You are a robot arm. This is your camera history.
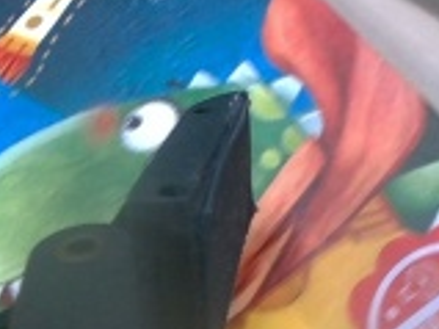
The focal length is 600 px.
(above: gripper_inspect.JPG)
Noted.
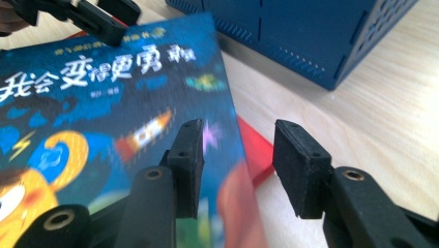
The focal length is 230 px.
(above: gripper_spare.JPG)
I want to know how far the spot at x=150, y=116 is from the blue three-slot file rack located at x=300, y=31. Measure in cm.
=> 13.9 cm
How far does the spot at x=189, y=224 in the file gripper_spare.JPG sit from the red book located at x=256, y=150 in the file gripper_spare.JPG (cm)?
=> 6.7 cm
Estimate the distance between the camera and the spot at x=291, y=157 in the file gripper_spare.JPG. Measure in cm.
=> 8.4 cm
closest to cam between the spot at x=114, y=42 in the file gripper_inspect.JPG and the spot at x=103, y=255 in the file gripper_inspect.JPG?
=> The spot at x=103, y=255 in the file gripper_inspect.JPG
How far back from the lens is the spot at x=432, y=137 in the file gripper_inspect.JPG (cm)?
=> 11.7 cm
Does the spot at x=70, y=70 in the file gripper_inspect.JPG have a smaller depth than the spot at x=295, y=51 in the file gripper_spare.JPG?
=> Yes
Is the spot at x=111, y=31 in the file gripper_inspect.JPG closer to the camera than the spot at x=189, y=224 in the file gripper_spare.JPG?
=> No
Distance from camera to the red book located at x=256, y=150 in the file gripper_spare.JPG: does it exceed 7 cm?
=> Yes
